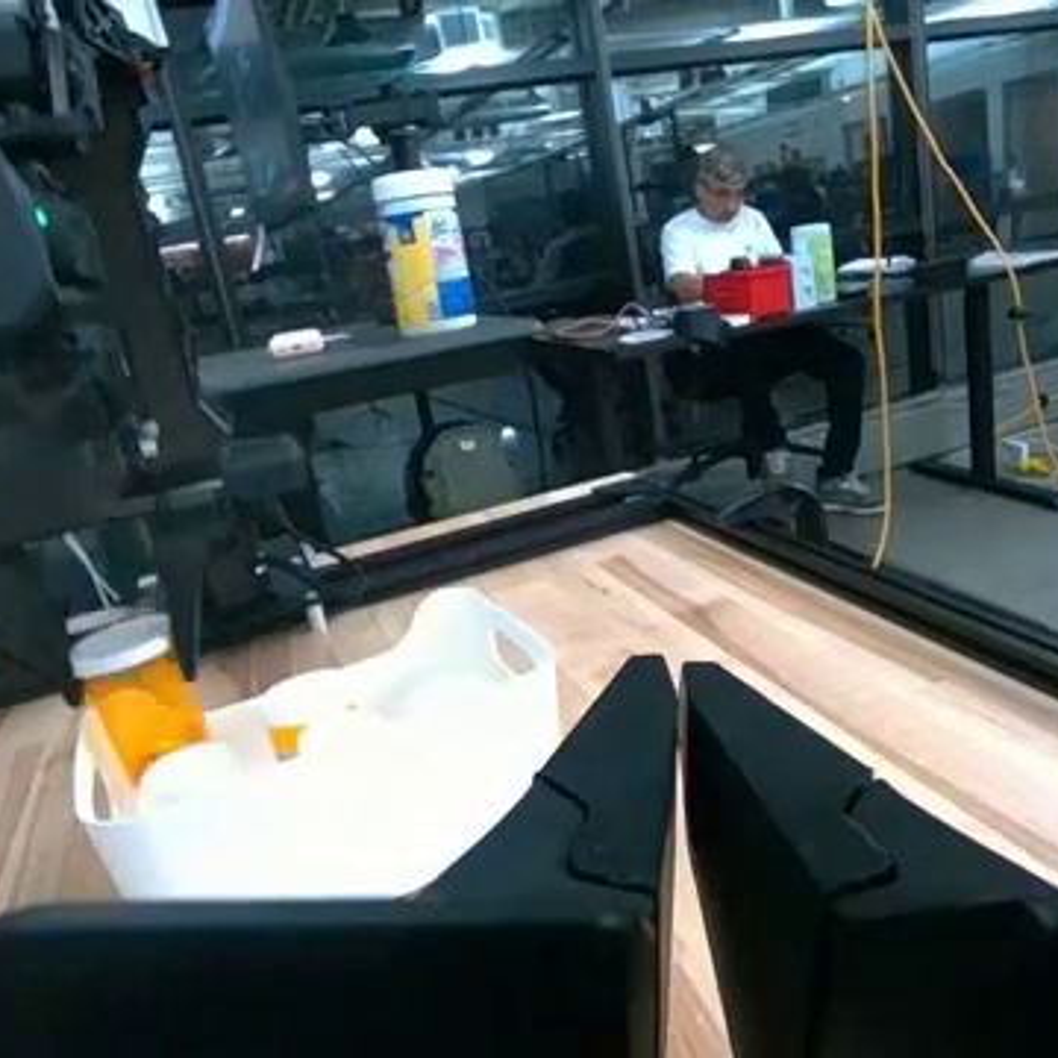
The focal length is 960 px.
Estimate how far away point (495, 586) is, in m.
0.751
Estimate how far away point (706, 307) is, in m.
2.445
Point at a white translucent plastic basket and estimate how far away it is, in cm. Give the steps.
Pixel: (348, 821)
Edges: (110, 871), (552, 688)
Size in pixels = sqrt((552 - 110)^2 + (871 - 688)^2) = 478 px
Physical size: about 18.2 cm
Depth = focal length * physical size / size in pixels = 960 * 18.2 / 478 = 36.6 cm
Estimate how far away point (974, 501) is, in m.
3.105
